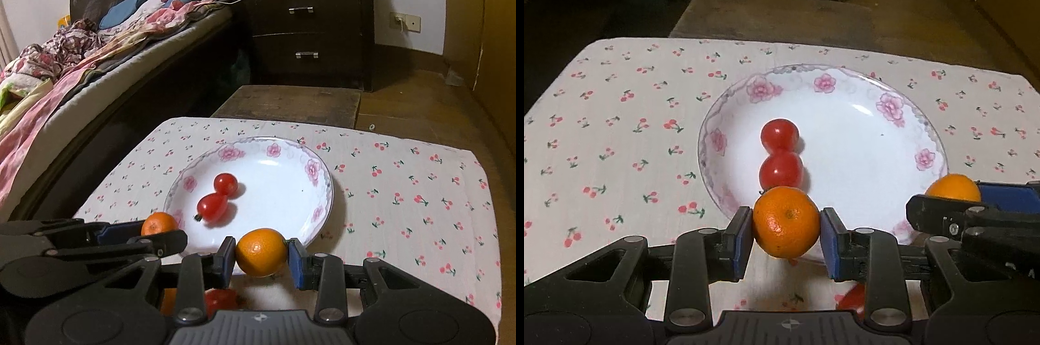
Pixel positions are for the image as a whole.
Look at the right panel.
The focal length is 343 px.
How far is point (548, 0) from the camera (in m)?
0.371
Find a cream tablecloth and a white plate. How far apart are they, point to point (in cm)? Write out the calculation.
Cream tablecloth: pixel (599, 149), depth ≈ 26.4 cm
White plate: pixel (896, 189), depth ≈ 25.5 cm
Offset across the image ≈ 25.0 cm
Depth offset = 26.4 − 25.5 = 0.9 cm
Straight-line distance = √(offset across the image² + depth offset²) = √(25.0² + 0.9²) = 25.0 cm
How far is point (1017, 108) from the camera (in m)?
0.347
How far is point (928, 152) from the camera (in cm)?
25.9
